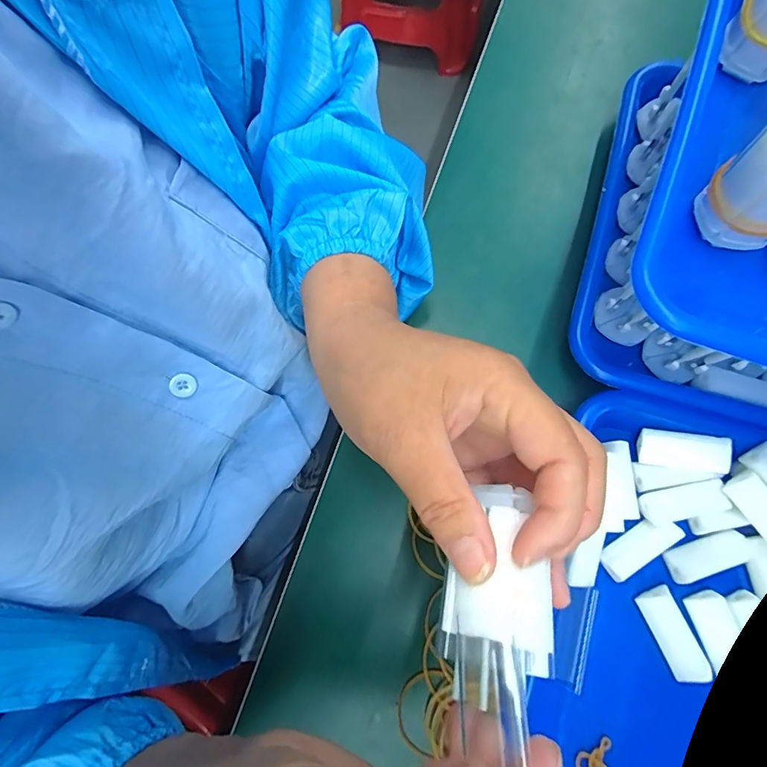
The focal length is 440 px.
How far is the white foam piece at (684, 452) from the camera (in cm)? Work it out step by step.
Opposite edges: (636, 446), (732, 458)
Actual size: about 5.7 cm
Size in pixels = sqrt((732 - 636)^2 + (458 - 446)^2) = 97 px
Distance = focal length * actual size / size in pixels = 440 * 5.7 / 97 = 25.9 cm
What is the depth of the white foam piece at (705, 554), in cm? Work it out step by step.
Opposite edges: (669, 572), (759, 538)
Actual size: about 5.6 cm
Size in pixels = sqrt((759 - 669)^2 + (572 - 538)^2) = 96 px
Distance = focal length * actual size / size in pixels = 440 * 5.6 / 96 = 25.7 cm
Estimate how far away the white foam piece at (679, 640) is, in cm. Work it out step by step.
Opposite edges: (650, 589), (699, 683)
Actual size: about 5.9 cm
Size in pixels = sqrt((699 - 650)^2 + (683 - 589)^2) = 106 px
Distance = focal length * actual size / size in pixels = 440 * 5.9 / 106 = 24.5 cm
